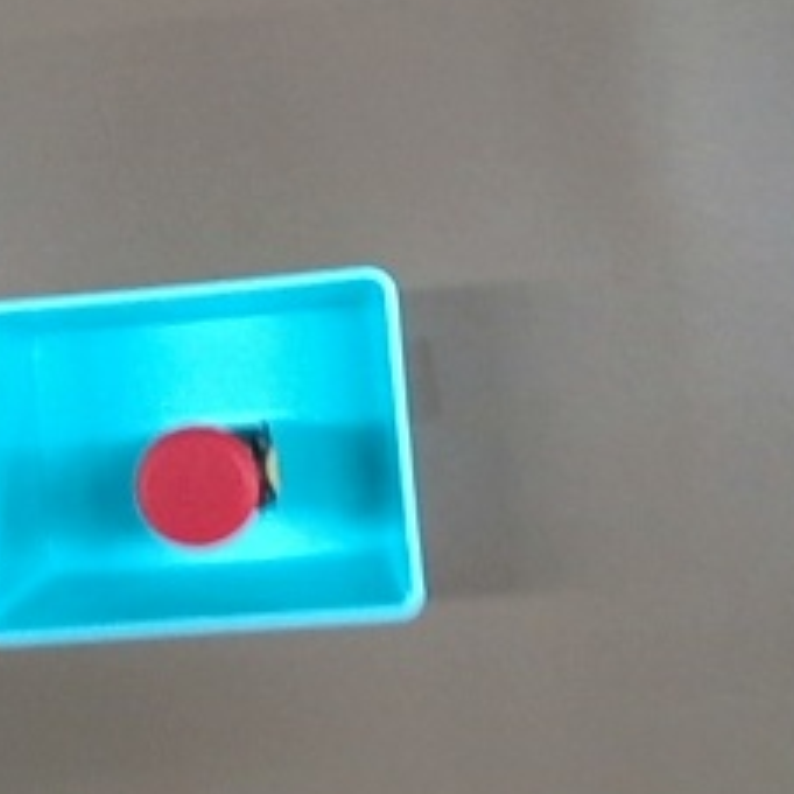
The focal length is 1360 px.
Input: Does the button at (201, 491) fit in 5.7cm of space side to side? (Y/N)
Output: Y
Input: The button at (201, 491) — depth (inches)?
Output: around 16.3in
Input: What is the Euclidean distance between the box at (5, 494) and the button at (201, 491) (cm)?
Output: around 8.2cm
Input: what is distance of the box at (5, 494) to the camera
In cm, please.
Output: around 45.9cm
